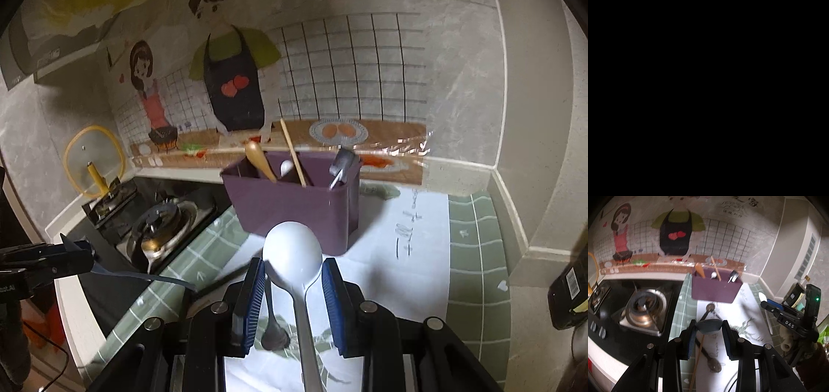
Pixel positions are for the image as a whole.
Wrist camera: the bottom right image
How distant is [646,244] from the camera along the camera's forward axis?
348 mm

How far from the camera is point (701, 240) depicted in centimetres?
38.4

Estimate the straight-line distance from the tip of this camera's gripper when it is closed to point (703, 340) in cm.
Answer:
15.9

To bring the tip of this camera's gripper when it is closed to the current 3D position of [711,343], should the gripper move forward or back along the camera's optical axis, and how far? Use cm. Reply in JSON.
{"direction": "forward", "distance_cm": 12.5}

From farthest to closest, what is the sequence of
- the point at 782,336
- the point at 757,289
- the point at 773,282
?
the point at 757,289 > the point at 773,282 > the point at 782,336

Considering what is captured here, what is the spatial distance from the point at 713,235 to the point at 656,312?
412 mm

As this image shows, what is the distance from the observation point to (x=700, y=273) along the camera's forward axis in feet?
1.17

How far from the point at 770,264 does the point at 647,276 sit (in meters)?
0.72

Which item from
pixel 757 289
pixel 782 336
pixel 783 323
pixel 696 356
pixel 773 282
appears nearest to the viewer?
pixel 783 323

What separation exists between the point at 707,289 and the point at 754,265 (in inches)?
14.24

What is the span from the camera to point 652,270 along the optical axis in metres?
0.45

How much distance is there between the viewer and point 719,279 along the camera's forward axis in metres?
0.36

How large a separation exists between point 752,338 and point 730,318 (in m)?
0.12

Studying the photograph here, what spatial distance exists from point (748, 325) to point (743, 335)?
5.1 centimetres

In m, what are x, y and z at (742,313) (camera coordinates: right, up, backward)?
(0.139, -0.066, -0.361)

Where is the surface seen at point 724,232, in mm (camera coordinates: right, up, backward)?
(73, 312, -356)

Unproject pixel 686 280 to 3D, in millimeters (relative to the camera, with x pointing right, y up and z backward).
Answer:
(-106, 82, -425)

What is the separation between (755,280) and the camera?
0.55 metres

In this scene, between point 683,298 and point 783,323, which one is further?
point 683,298

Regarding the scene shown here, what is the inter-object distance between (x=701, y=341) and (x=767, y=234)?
597 millimetres

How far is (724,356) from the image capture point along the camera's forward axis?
9.11 inches

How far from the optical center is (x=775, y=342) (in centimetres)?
27.6

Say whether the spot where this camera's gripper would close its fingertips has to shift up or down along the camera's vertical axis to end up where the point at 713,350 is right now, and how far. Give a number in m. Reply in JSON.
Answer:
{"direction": "down", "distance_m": 0.119}

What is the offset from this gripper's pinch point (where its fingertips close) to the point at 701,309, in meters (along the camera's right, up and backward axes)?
(-0.029, -0.008, -0.213)

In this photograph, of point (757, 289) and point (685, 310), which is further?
point (757, 289)

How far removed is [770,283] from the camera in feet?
1.46
